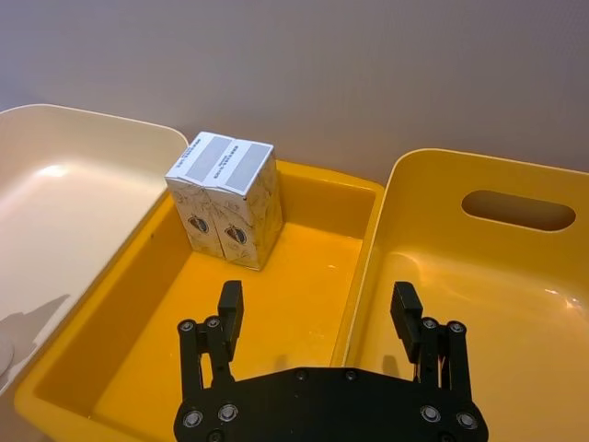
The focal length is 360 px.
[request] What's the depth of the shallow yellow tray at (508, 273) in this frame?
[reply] 318 mm, roughly.
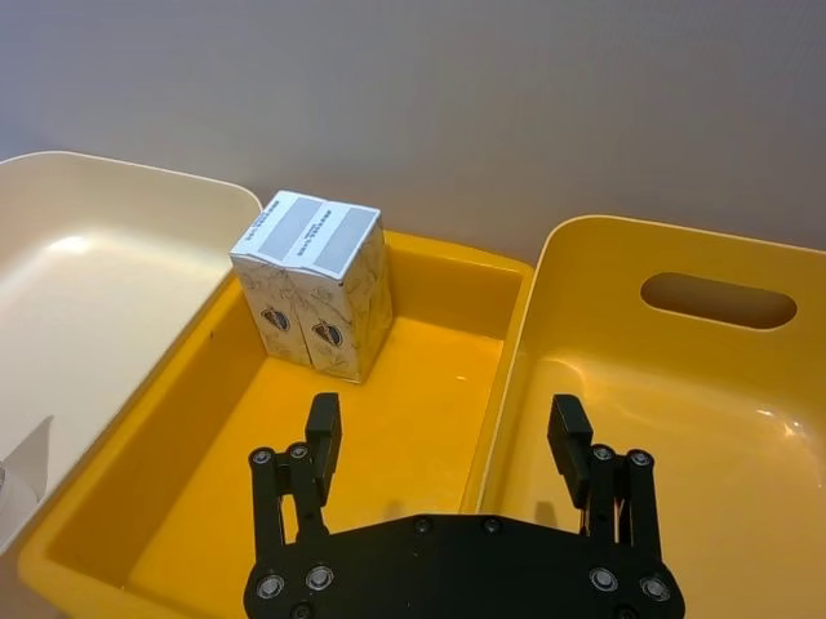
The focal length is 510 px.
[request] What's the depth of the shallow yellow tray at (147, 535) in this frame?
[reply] 271 mm, roughly.
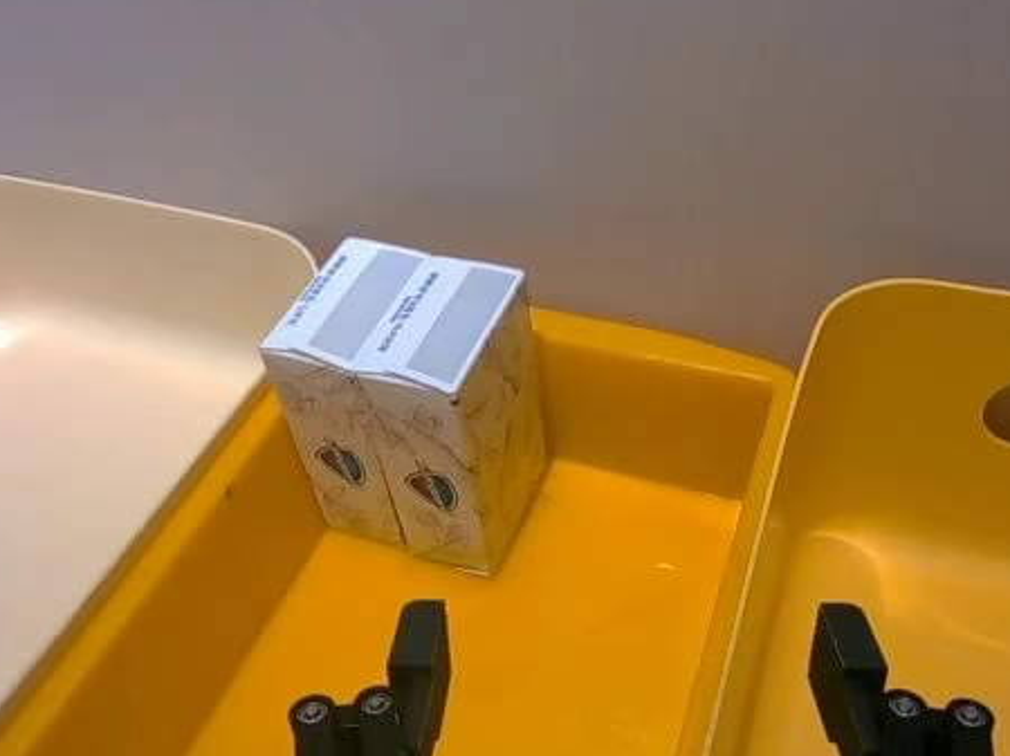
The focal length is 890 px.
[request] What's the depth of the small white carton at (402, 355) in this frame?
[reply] 270 mm, roughly.
